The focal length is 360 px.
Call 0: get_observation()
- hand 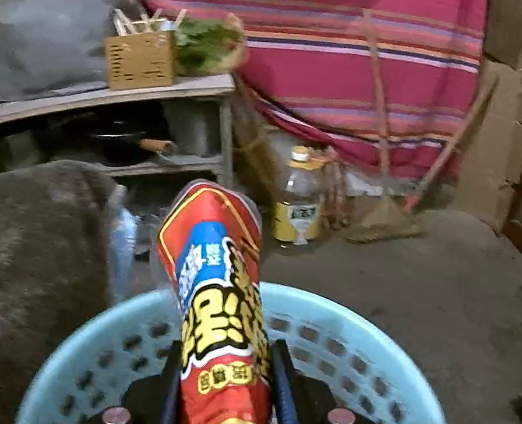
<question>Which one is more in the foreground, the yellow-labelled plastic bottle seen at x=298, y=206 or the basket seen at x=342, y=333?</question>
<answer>basket</answer>
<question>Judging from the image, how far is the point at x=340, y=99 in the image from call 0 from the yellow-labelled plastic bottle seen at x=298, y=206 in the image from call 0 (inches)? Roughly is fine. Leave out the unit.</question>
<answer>17</answer>
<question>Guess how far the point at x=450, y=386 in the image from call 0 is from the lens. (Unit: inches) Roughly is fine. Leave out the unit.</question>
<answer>28</answer>
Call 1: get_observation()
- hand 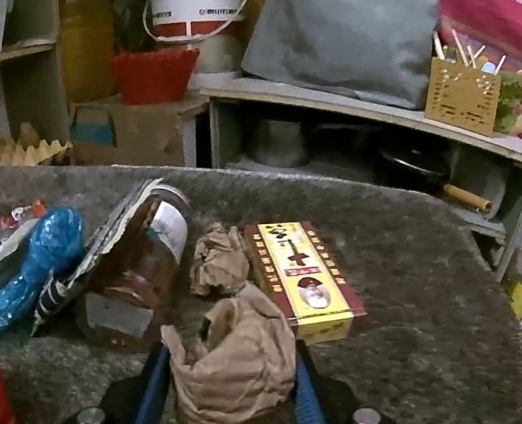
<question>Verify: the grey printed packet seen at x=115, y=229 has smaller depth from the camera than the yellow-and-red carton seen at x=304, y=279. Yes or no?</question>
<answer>Yes.</answer>
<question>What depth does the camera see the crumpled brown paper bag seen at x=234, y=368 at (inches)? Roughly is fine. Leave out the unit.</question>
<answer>4</answer>
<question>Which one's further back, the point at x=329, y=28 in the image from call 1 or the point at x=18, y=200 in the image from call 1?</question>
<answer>point at x=329, y=28 in the image from call 1</answer>
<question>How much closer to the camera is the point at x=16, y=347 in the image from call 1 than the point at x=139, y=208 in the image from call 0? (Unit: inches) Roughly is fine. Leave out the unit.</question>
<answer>32</answer>
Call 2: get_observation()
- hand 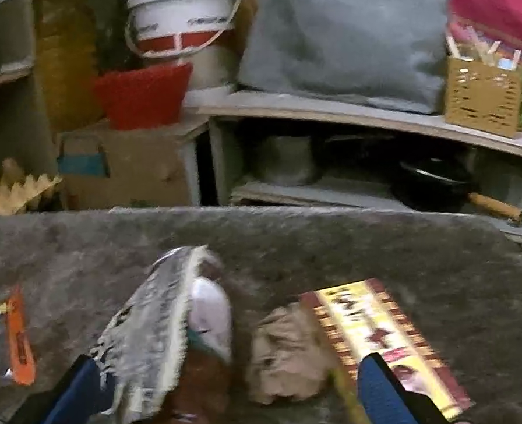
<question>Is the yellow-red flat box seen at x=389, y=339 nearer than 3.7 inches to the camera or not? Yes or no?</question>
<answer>No.</answer>
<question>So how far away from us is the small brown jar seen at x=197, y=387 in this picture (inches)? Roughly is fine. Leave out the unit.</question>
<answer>6</answer>
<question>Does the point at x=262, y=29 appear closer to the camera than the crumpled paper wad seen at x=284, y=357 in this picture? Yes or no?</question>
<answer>No.</answer>
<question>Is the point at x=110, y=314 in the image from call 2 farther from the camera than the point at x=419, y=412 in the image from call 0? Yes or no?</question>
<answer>Yes.</answer>
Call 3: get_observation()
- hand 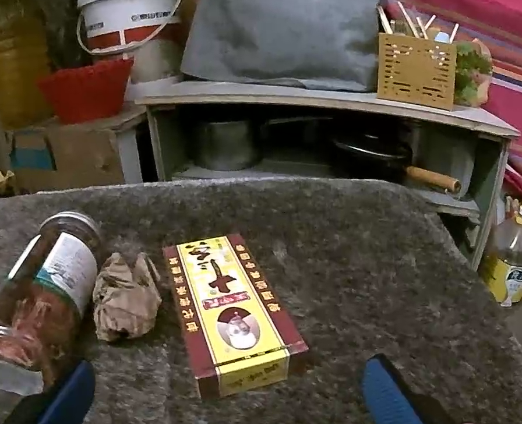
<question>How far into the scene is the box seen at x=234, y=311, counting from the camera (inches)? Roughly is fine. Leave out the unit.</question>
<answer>8</answer>
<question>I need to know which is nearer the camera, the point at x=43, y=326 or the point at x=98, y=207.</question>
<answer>point at x=43, y=326</answer>
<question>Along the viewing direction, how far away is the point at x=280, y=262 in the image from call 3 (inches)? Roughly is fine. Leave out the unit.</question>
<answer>10</answer>
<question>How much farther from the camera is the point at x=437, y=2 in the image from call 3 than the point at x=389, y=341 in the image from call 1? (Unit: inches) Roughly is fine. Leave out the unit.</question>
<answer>23</answer>
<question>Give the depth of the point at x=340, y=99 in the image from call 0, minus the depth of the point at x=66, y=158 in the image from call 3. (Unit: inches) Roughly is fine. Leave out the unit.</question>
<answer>21</answer>
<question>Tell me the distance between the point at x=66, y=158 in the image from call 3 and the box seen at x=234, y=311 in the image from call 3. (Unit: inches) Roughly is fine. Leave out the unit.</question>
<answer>25</answer>
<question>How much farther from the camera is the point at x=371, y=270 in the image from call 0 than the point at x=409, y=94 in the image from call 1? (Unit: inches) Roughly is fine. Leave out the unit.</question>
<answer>15</answer>
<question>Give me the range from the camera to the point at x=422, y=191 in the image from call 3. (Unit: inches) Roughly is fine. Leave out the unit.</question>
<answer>28</answer>
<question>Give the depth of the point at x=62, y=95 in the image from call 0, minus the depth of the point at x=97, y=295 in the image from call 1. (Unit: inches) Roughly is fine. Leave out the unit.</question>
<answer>23</answer>
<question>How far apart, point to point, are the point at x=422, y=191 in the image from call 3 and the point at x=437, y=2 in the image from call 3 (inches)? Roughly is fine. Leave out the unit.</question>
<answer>23</answer>
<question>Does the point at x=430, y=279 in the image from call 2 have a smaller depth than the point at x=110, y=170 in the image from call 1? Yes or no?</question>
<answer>Yes.</answer>
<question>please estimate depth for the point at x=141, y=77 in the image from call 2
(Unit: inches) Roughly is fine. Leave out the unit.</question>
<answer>26</answer>
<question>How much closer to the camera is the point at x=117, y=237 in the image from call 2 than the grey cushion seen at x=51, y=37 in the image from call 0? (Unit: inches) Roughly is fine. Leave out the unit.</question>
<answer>15</answer>
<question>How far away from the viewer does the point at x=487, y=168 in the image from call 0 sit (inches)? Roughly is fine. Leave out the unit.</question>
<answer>52</answer>
